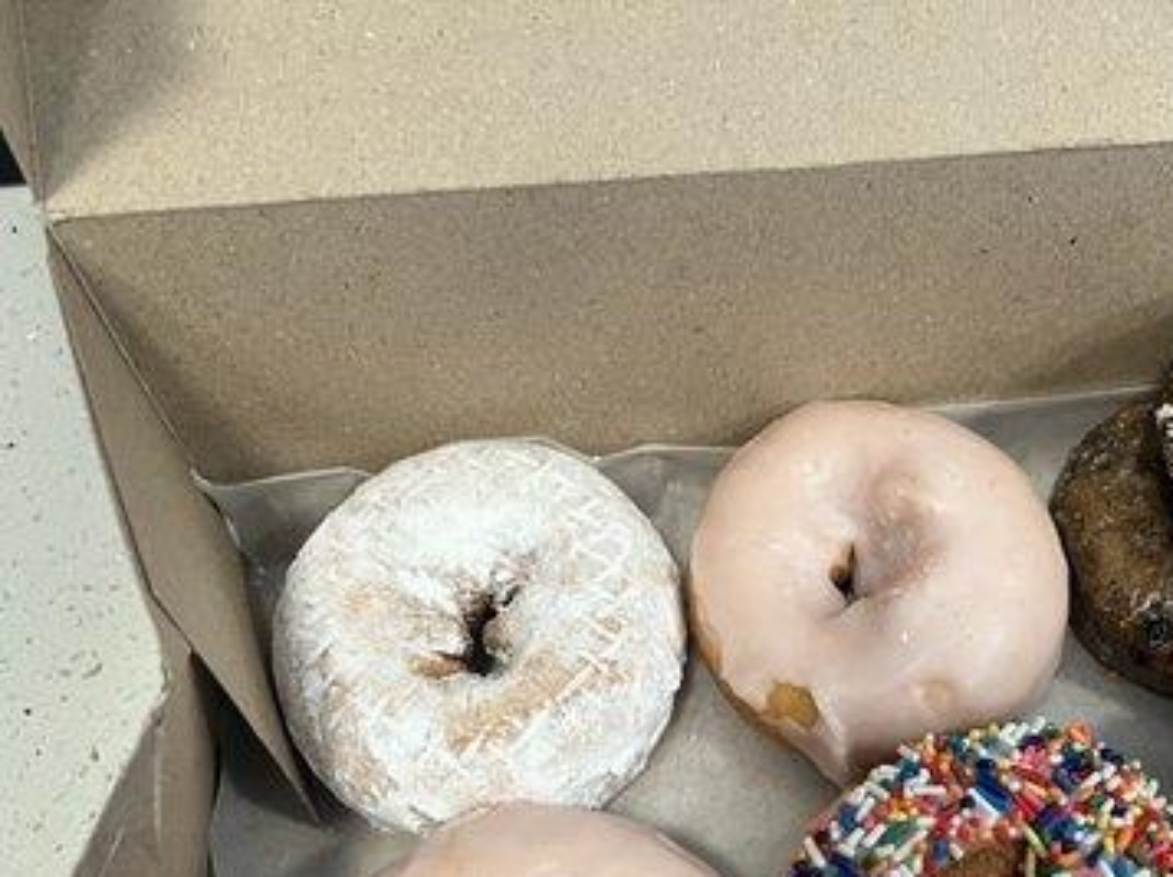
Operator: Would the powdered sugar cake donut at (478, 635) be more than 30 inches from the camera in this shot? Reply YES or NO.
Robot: NO
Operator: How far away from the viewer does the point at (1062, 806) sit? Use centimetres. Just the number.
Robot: 48.0
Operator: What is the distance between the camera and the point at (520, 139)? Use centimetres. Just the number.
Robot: 47.4
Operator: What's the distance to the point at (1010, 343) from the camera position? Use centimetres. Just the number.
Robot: 54.1
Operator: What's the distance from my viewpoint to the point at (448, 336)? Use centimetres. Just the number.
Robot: 51.2
